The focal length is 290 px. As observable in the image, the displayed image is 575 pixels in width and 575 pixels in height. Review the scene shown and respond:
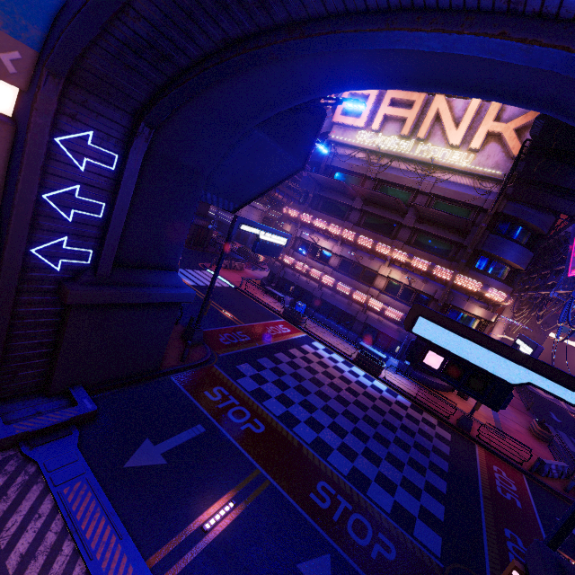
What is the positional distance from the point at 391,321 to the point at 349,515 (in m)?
18.0

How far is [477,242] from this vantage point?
22.0 m

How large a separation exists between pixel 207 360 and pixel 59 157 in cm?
1056

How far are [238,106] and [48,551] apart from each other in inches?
462

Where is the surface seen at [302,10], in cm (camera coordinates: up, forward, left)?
(474, 492, -25)

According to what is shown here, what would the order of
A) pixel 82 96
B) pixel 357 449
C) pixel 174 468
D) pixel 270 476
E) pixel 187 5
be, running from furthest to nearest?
pixel 357 449 > pixel 270 476 > pixel 174 468 > pixel 82 96 > pixel 187 5

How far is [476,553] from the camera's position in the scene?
1034 centimetres

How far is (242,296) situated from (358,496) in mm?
19480

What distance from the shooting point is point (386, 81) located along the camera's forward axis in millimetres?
6926

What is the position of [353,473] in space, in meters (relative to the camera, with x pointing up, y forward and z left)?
(-7.52, 11.66, -2.68)

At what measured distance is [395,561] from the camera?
8.87m

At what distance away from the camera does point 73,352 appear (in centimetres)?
909

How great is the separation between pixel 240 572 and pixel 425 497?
871 centimetres

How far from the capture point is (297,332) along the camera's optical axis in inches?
960

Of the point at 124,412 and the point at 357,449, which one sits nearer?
the point at 124,412

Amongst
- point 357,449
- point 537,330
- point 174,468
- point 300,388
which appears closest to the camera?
point 174,468

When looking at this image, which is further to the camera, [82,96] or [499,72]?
[82,96]

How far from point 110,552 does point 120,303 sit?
20.6 feet

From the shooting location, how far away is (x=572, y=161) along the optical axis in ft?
44.6

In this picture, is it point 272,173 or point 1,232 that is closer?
point 1,232

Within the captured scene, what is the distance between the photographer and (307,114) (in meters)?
12.8

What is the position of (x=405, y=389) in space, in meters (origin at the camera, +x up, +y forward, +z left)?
(-7.68, 21.66, -8.90)

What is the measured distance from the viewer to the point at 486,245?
21953 millimetres
